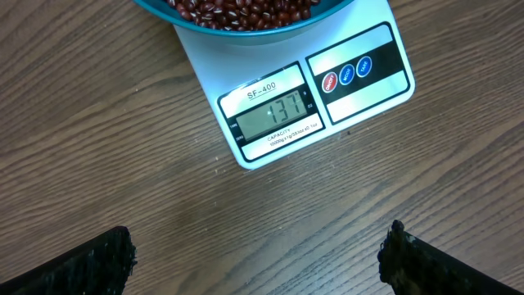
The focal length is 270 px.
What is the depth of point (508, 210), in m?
0.227
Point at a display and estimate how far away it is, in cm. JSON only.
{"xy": [281, 111], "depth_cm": 20.5}
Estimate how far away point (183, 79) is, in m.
0.221
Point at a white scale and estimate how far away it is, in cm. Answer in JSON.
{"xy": [293, 88], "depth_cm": 20.3}
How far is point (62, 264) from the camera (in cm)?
6.6
